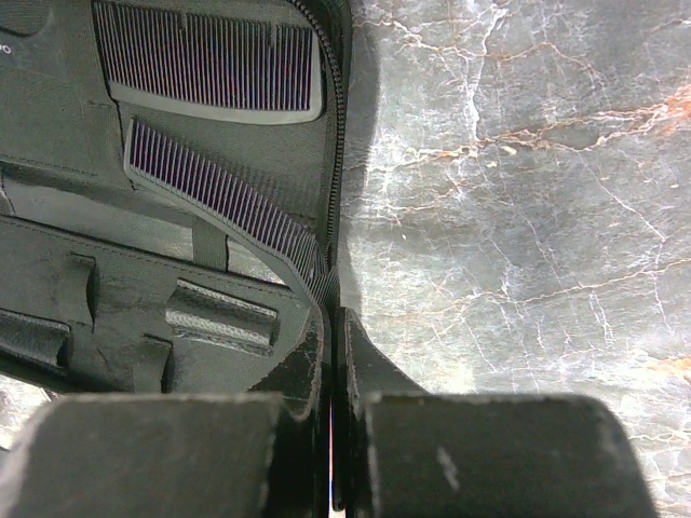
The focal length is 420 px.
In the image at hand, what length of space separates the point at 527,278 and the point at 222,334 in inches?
5.32

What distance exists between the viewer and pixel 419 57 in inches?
5.46

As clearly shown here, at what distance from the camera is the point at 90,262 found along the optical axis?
0.702 ft

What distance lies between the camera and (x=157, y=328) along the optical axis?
0.695 feet

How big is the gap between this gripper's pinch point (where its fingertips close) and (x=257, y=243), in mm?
48

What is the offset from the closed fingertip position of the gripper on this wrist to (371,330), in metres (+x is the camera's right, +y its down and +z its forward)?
(0.015, 0.013, 0.051)

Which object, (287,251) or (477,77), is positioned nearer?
(477,77)

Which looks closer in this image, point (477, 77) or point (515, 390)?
point (477, 77)

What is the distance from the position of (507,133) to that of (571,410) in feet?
0.415

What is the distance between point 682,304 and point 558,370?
52 mm

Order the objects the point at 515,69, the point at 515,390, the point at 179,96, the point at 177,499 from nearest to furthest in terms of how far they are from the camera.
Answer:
1. the point at 177,499
2. the point at 515,69
3. the point at 179,96
4. the point at 515,390

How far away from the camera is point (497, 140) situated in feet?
0.470

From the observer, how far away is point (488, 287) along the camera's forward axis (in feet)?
0.560

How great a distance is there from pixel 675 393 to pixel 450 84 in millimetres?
151

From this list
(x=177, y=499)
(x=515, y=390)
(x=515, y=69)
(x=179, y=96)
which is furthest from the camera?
(x=515, y=390)

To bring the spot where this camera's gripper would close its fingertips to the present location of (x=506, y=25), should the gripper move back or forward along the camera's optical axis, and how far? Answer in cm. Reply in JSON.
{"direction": "back", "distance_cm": 2.2}

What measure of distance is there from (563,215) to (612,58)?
50mm

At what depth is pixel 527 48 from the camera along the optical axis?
0.421 feet

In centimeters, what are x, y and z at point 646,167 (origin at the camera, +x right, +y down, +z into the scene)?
(9.7, -3.0, 13.4)

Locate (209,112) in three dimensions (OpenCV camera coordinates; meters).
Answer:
(-0.051, -0.057, 0.161)

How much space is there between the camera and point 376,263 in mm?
182

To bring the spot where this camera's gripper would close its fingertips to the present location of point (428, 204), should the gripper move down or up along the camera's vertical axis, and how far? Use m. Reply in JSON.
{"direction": "up", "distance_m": 0.042}

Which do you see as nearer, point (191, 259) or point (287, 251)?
point (287, 251)

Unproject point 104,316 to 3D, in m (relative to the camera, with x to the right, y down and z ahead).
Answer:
(-0.125, 0.030, 0.219)

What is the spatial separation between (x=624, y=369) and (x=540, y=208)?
79 millimetres

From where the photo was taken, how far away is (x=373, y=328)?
0.199 metres

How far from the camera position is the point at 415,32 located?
0.136m
